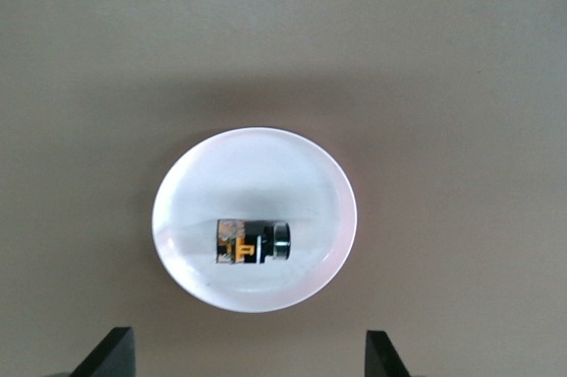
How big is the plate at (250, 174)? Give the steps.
Physical span ≈ 18.6 cm
Edges: (152, 219), (356, 219)
Apparent span = 356 − 152 = 204 px
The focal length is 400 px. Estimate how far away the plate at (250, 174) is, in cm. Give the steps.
Distance from the camera = focal length × physical span / apparent span = 400 × 18.6 / 204 = 36.5 cm
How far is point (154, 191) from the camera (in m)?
0.358
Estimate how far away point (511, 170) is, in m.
0.383
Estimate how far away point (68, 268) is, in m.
0.377
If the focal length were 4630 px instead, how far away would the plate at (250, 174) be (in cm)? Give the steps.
Distance from the camera = focal length × physical span / apparent span = 4630 × 18.6 / 204 = 422.1 cm
